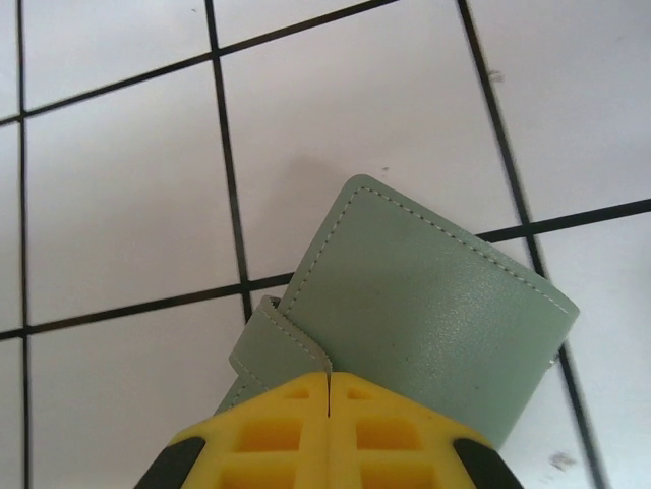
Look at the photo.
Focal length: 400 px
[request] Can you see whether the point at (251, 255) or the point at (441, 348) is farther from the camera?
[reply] the point at (251, 255)
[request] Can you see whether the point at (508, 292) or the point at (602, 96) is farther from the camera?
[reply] the point at (602, 96)
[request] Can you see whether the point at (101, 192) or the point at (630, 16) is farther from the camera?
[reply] the point at (101, 192)
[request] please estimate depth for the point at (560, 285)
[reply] about 0.126 metres
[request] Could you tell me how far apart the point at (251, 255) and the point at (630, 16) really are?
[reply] about 0.154 metres
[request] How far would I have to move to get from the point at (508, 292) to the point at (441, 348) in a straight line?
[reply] about 0.022 metres
